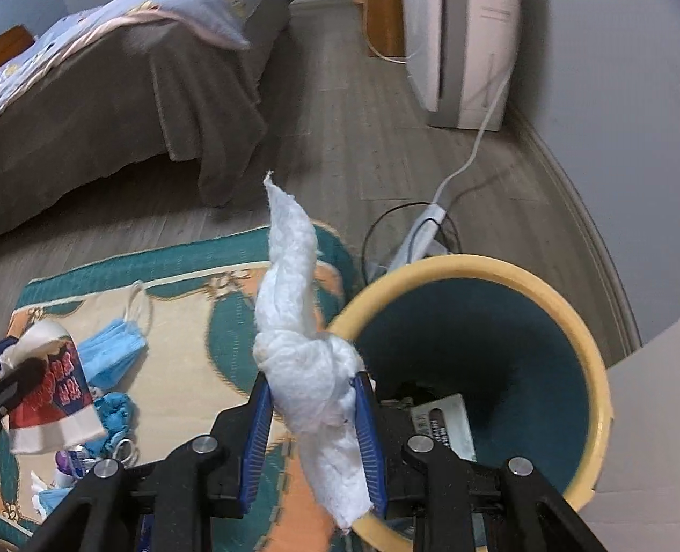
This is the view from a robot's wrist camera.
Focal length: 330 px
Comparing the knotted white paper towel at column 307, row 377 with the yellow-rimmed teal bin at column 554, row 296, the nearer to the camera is the knotted white paper towel.
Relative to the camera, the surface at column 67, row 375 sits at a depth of 12.7 cm.
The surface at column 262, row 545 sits 18.5 cm from the camera.
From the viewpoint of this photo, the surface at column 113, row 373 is 26.7 cm away.
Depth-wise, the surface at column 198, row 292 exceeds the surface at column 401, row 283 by 4.5 cm.
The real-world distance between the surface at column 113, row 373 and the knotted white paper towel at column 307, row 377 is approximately 28.0 cm.
